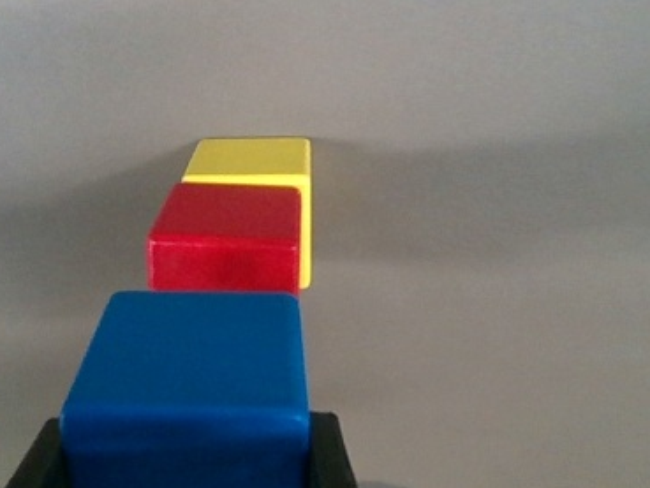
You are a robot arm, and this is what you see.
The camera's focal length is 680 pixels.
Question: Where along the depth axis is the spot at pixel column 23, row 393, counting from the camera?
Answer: 35.7 cm.

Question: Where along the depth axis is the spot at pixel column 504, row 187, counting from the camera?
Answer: 31.0 cm.

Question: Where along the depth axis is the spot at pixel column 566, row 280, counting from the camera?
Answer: 33.2 cm.

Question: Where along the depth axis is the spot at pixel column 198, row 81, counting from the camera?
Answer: 28.5 cm.

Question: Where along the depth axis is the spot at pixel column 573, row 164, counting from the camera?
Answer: 30.7 cm.

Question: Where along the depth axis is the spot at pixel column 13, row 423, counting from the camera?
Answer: 36.7 cm.

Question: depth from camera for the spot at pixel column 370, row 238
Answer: 32.0 cm.

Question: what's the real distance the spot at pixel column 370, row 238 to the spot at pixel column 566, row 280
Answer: 9.2 cm.

